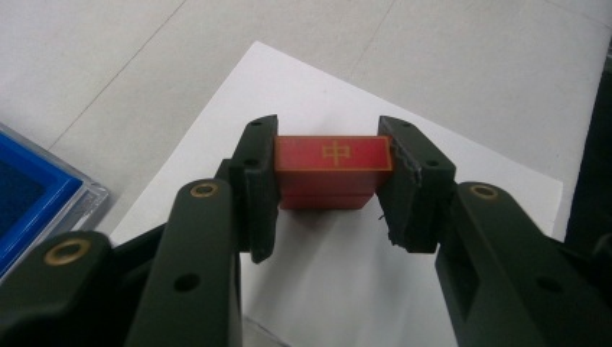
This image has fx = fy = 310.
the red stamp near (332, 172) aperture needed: 3 centimetres
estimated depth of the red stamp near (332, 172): 9 centimetres
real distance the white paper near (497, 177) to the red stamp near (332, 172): 8 centimetres
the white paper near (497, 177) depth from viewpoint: 13 centimetres
